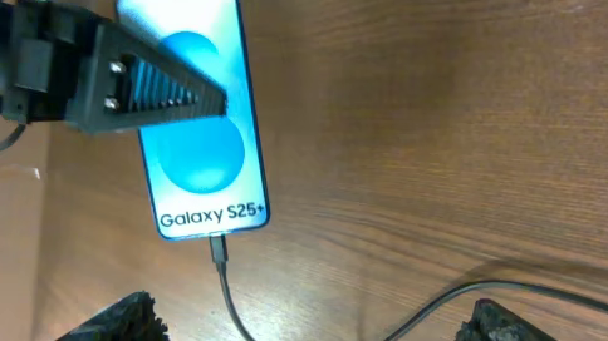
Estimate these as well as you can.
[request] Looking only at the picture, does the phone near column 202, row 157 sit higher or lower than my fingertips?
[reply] higher
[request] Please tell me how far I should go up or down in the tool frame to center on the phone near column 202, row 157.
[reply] down: 3.0 centimetres
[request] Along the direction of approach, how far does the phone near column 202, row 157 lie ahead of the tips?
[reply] ~16.5 centimetres
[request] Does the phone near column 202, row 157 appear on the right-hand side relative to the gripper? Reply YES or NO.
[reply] NO
